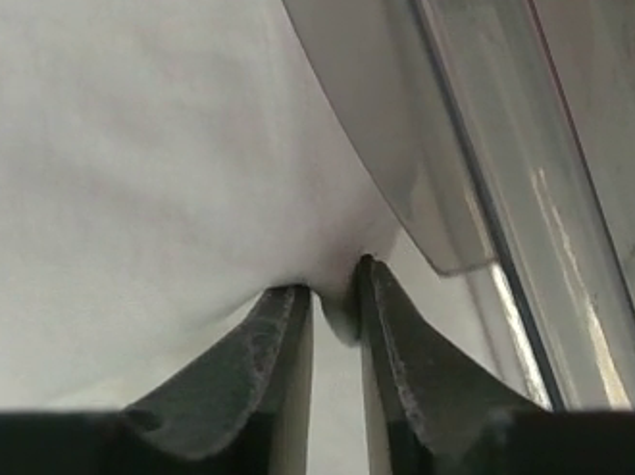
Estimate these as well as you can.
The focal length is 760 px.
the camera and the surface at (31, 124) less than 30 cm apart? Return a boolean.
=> true
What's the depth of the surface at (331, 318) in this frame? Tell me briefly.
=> Its depth is about 18.8 cm.
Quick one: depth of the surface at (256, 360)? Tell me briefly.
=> 9.7 cm or so.
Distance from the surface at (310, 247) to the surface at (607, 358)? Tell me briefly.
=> The distance is about 8.0 cm.
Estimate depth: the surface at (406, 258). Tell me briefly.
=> Looks like 18.6 cm.
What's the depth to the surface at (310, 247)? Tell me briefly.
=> Estimated at 18.1 cm.
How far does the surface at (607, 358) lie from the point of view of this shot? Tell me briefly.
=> 19.0 cm from the camera.
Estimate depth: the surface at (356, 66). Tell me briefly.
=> About 17.5 cm from the camera.
